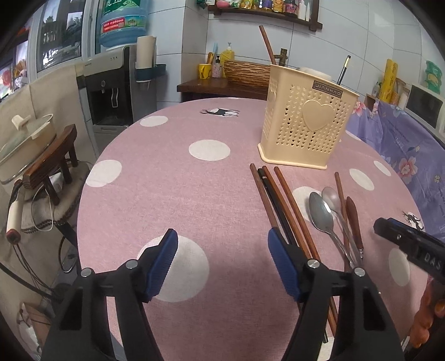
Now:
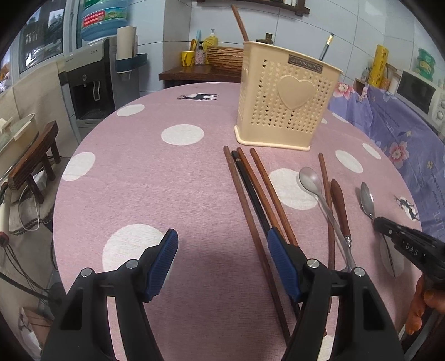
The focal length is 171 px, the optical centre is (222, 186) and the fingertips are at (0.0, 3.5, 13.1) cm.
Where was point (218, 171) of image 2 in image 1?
[246, 188]
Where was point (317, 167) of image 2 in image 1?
[334, 185]
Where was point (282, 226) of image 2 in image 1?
[305, 239]
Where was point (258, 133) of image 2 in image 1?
[282, 153]
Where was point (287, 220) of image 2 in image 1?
[309, 234]
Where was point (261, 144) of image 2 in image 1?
[283, 162]
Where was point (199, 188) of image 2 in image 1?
[230, 203]
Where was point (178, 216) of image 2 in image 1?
[212, 228]
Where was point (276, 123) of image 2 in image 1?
[298, 144]
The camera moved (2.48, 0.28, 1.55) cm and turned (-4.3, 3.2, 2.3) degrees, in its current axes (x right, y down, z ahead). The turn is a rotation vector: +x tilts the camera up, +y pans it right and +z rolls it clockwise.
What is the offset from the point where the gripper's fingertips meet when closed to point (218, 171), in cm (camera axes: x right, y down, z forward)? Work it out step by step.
Same point in image 1: (246, 188)
Lens distortion: small
With the camera's turn undone = (246, 188) rotated by (4.3, -3.2, -2.3) degrees = (236, 174)
Parallax in x = 236 - 218 = 18 px
Pixels from centre = 236 - 222 = 14 px
Depth = (focal length * move right - pixels from centre * move ahead) / parallax = (171 * 2.48 - 14 * 1.55) / 18 = (424.08 - 21.7) / 18 = 402.38 / 18 = 22.4 cm
Right of the camera = (x - centre x) * depth / focal length = (218 - 222) * 22.4 / 171 = -0.5 cm
Down from the camera = (y - centre y) * depth / focal length = (171 - 186) * 22.4 / 171 = -2.0 cm
From the fingertips = (right, down, depth) - fingertips = (-0.5, -2.0, 22.4) - (0.0, 3.5, 13.1) = (-0.5, -5.5, 9.3) cm
Would closing now pinch that exact spot? no
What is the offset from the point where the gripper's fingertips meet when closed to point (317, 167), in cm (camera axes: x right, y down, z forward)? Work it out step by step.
Same point in image 1: (334, 185)
Lens distortion: too large to triangulate
Estimated depth: about 24.3 cm
Right of the camera: about 15.2 cm
Down from the camera: about -3.1 cm
From the fingertips = (right, down, depth) - fingertips = (15.2, -3.1, 24.3) - (0.0, 3.5, 13.1) = (15.2, -6.6, 11.2) cm
Would closing now pinch that exact spot? no
